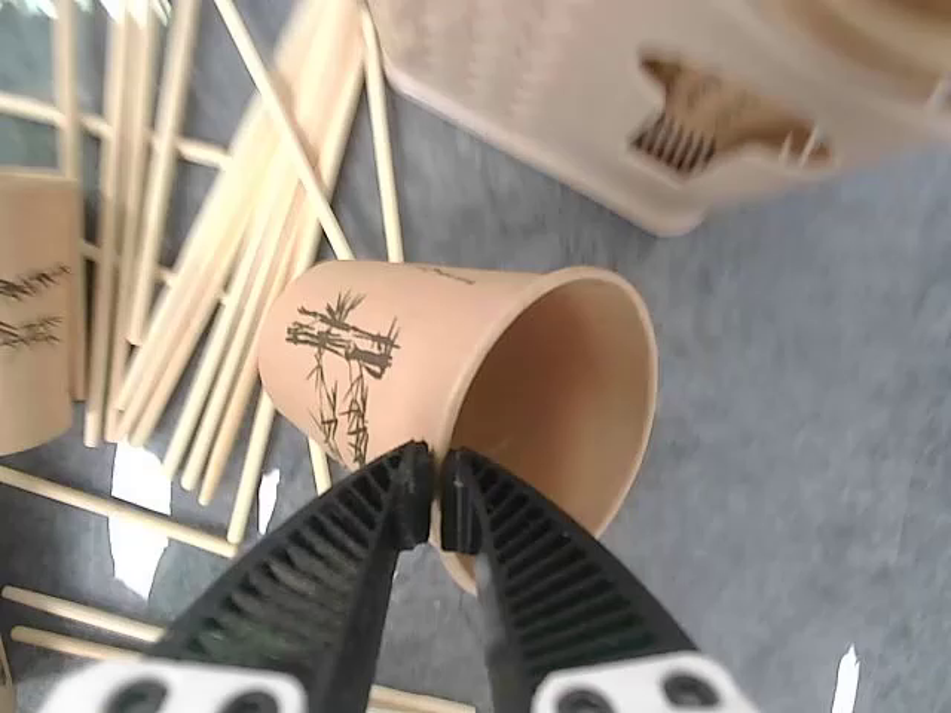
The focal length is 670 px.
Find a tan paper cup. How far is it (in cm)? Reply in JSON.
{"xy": [37, 201], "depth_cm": 20.9}
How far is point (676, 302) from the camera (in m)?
0.278
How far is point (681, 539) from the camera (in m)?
0.287
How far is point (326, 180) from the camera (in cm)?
26.0
